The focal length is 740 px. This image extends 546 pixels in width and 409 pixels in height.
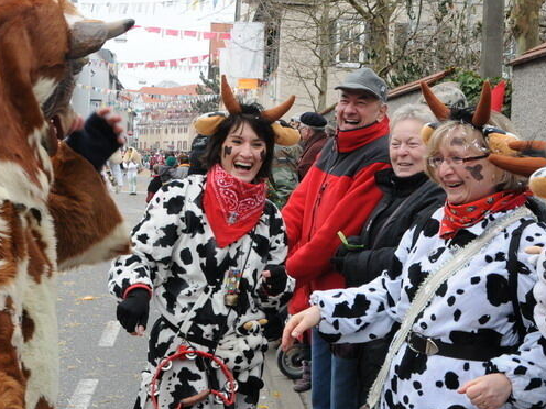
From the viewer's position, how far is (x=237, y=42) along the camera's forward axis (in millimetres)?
19455

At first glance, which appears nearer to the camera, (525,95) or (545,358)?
(545,358)

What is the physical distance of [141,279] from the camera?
3.02 meters

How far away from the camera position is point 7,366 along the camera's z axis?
1.44m

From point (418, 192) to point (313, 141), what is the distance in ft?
10.1

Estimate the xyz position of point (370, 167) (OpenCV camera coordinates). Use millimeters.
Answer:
(504, -190, 3810)

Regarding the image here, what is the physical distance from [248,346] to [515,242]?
1191 mm

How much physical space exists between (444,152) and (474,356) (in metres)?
0.73

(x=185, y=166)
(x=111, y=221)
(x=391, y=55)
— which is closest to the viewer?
(x=111, y=221)

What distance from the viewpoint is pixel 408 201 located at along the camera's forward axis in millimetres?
3444

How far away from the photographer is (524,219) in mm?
2552

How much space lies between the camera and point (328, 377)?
4263mm

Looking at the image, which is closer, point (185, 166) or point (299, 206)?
point (299, 206)

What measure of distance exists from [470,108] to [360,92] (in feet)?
4.10

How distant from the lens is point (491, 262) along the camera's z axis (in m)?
2.46

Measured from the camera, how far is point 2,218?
59.3 inches

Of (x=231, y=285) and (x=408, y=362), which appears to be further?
(x=231, y=285)

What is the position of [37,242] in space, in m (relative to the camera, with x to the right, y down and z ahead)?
(-0.53, 0.08, 1.70)

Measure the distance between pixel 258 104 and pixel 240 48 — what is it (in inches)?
658

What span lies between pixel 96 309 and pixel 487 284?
7.68m

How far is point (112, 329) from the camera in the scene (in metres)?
8.42

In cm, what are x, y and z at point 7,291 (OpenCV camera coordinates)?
(-51, 17, 147)

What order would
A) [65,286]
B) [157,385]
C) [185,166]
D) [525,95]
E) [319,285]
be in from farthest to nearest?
[65,286], [185,166], [525,95], [319,285], [157,385]
